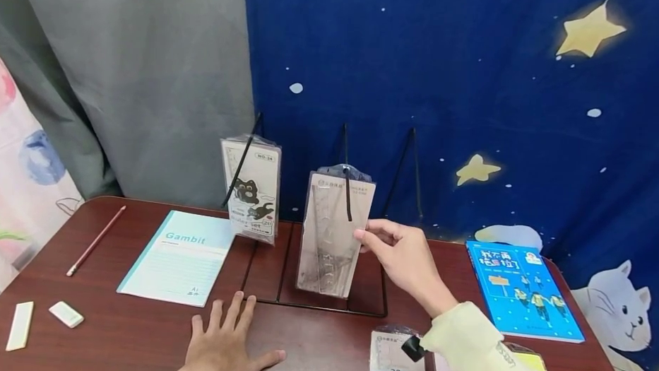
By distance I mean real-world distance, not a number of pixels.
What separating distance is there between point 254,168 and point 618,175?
1.958 feet

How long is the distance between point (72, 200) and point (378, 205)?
591mm

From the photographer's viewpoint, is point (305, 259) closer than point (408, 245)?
No

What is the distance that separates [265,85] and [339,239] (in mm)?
268

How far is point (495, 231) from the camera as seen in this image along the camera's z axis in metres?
0.709

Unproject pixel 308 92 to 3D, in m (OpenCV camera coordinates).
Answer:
(-0.031, -0.149, 0.499)

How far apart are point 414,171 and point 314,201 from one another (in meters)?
0.228

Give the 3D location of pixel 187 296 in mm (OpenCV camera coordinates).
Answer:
(-232, 200, 522)

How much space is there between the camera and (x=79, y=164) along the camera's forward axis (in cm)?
65.0

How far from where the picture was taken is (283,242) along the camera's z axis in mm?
641

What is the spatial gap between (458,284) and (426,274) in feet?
1.229

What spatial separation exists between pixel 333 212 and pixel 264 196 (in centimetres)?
12.5

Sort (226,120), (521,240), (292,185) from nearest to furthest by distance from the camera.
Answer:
(226,120), (292,185), (521,240)

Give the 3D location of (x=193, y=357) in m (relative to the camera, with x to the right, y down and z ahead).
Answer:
(-0.169, 0.237, 0.390)

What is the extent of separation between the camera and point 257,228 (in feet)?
1.852

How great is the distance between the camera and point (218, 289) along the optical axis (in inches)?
21.32

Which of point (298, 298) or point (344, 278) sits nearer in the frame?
point (344, 278)

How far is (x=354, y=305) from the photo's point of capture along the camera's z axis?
1.847 feet

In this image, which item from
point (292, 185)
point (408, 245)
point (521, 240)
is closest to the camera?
point (408, 245)

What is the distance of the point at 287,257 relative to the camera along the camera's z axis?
0.628 meters

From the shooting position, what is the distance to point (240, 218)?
1.820 feet

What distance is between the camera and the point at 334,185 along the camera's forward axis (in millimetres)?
432

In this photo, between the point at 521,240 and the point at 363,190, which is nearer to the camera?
the point at 363,190
